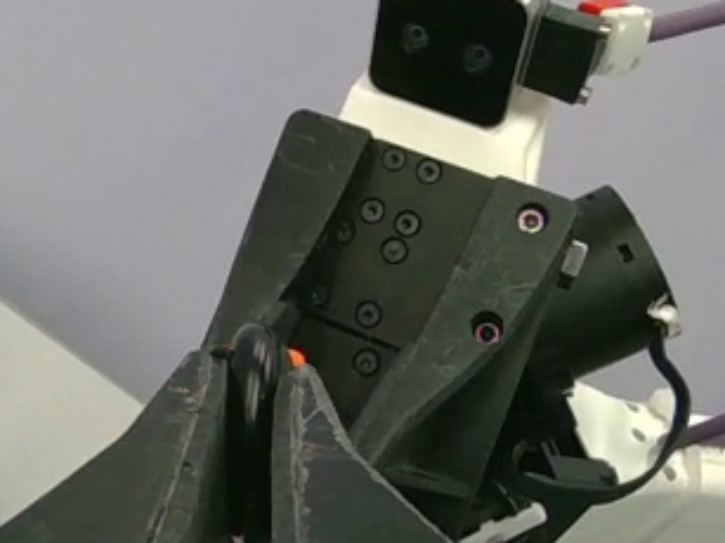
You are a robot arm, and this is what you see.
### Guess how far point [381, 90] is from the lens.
approx. 28.7 centimetres

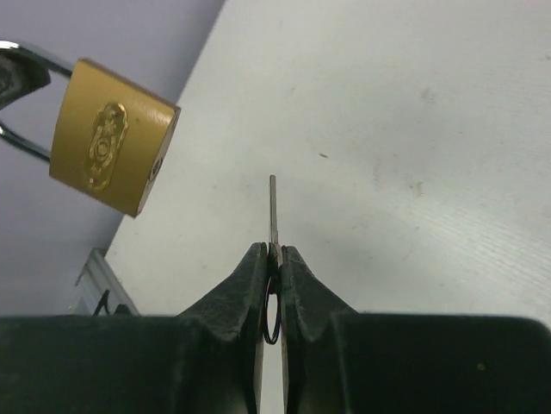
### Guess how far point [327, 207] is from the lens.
approx. 42.0 centimetres

